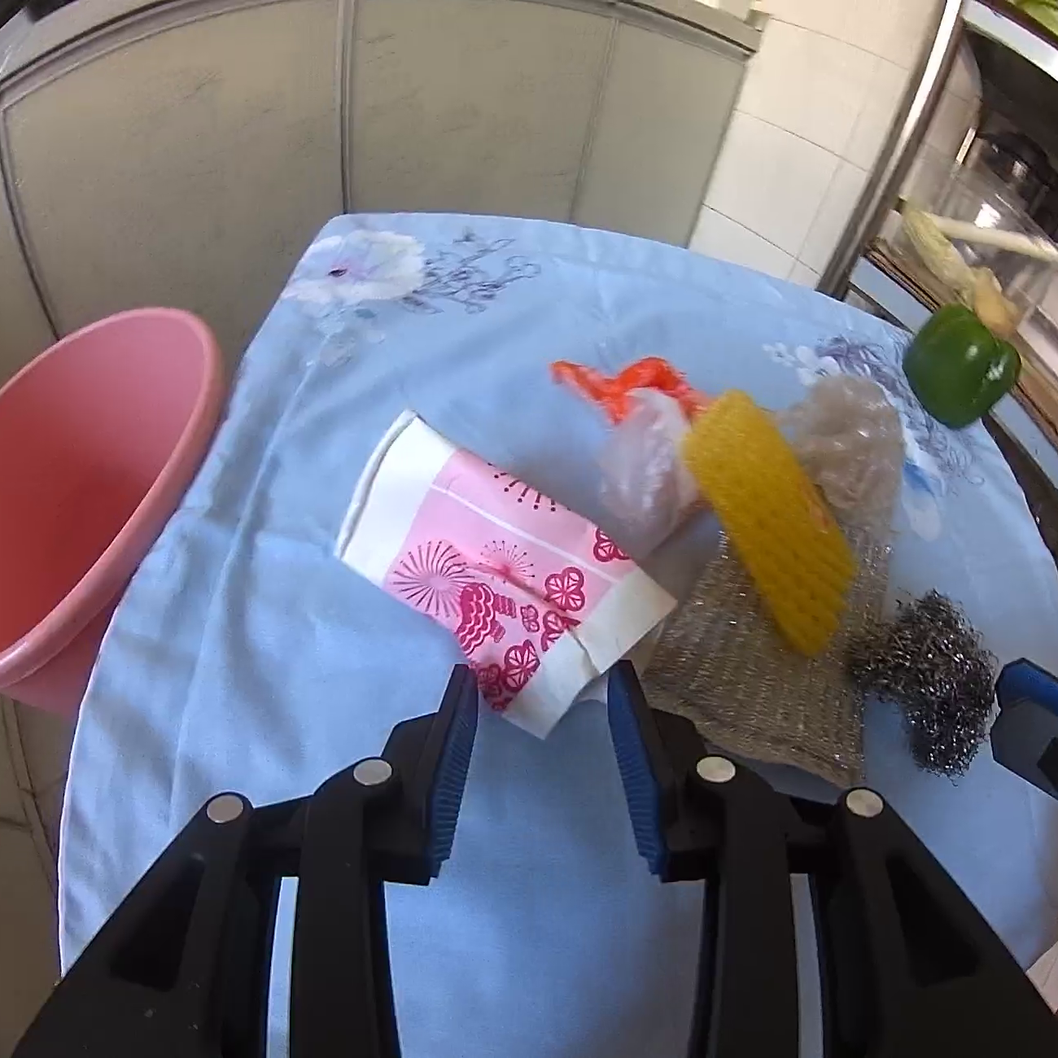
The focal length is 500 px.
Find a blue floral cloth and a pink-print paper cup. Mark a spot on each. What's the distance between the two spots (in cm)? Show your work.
Blue floral cloth: pixel (251, 666), depth: about 12.6 cm
Pink-print paper cup: pixel (540, 601), depth: about 12.4 cm
Difference in the image plane: about 8.7 cm
Depth difference = 12.6 - 12.4 = 0.2 cm
Straight-line distance = sqrt(difference in the image plane^2 + depth difference^2) = sqrt(8.7^2 + 0.2^2) = 8.7 cm
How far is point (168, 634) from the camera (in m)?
0.121
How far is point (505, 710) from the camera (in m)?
0.132
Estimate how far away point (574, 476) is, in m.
0.186
